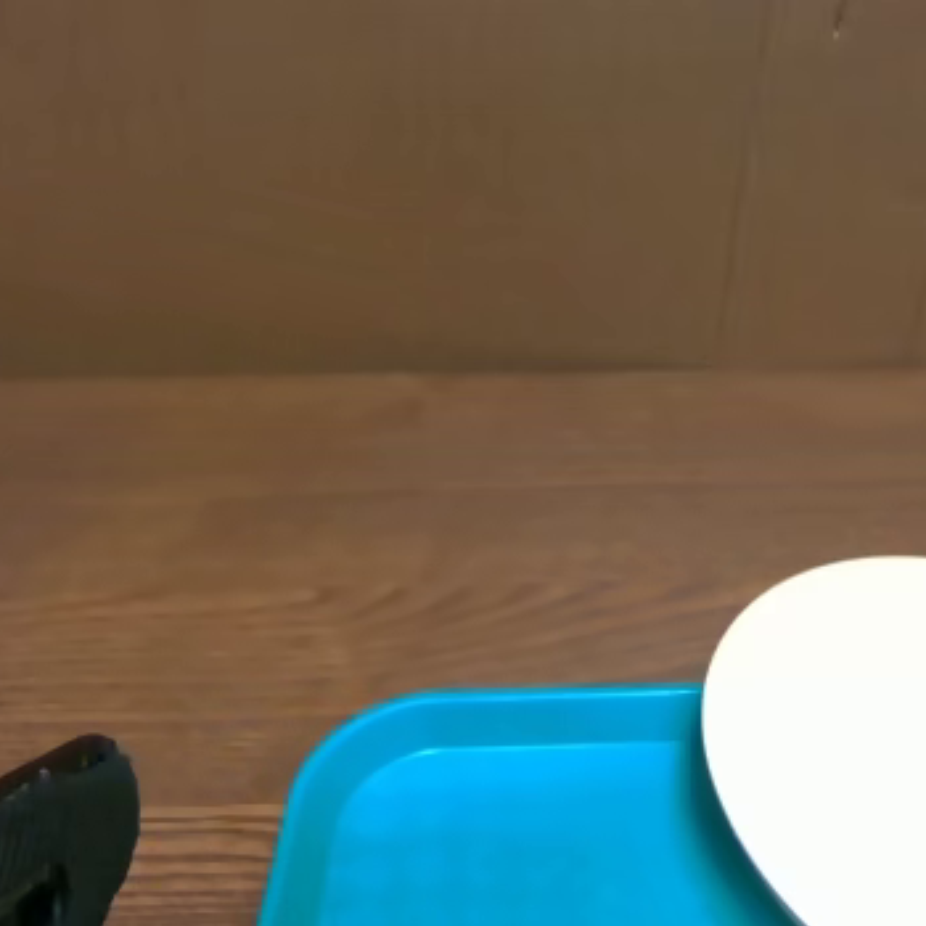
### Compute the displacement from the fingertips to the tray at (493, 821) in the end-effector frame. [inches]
Left 0.7 inches, down 6.1 inches, forward 5.3 inches.

